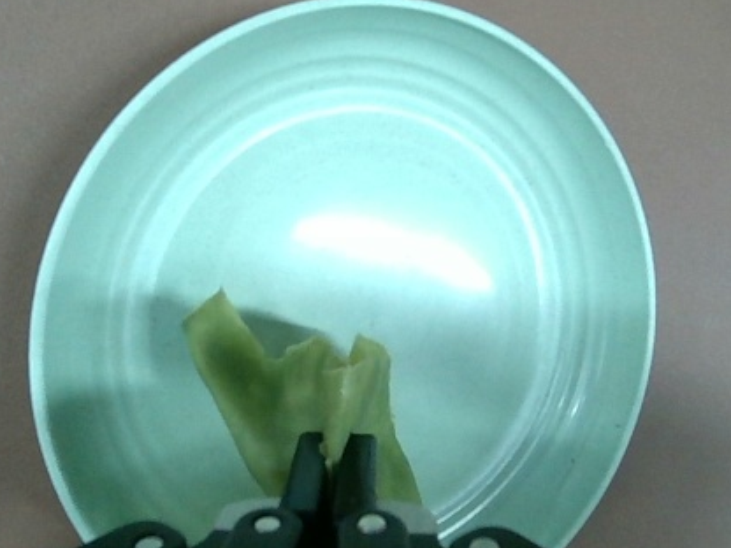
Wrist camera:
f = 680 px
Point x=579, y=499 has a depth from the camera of 240 millimetres.
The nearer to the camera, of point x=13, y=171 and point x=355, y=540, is point x=355, y=540.
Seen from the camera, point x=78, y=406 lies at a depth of 178 millimetres.
